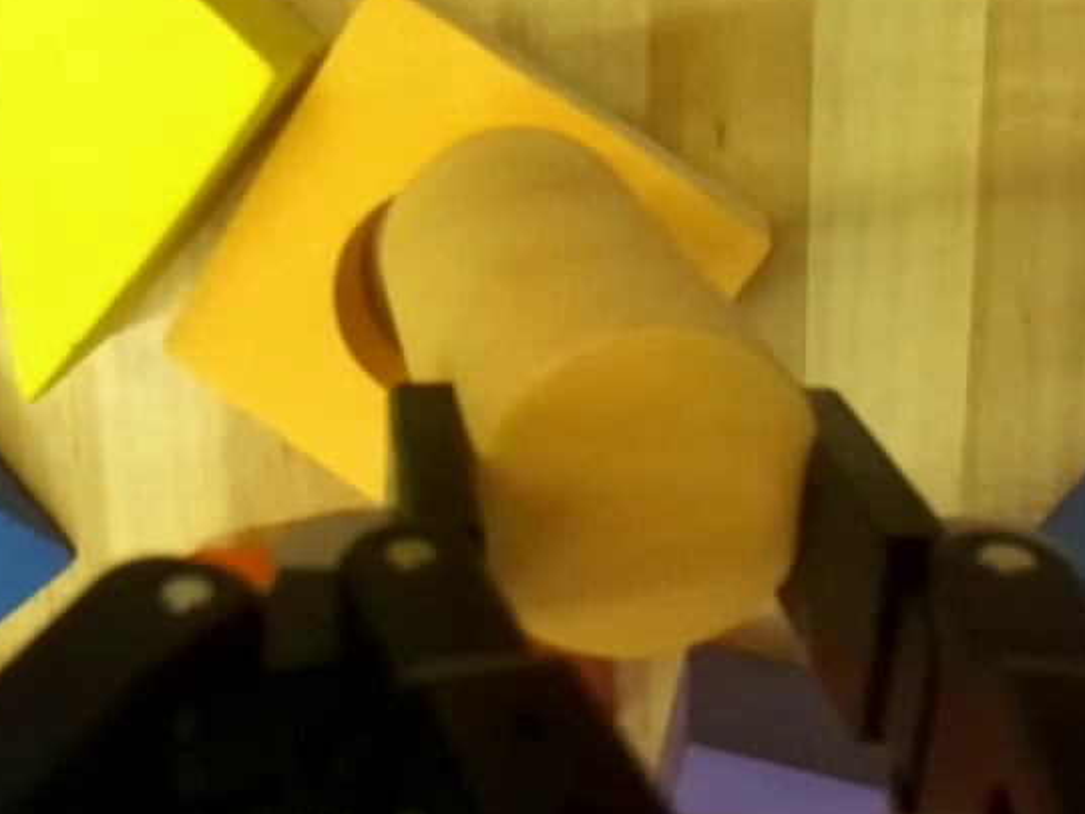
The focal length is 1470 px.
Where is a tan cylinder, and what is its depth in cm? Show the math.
Position in the image: (637, 417)
Edges: (473, 437), (739, 324)
Span in the image = √((739 - 473)² + (437 - 324)²) = 289 px
True span ≈ 2.9 cm
Distance from the camera = focal length × true span / span in the image = 1470 × 2.9 / 289 = 14.8 cm
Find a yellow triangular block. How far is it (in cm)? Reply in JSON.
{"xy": [137, 55], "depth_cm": 22.9}
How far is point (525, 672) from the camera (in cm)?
10.1
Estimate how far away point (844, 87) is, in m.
0.24
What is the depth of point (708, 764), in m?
0.24
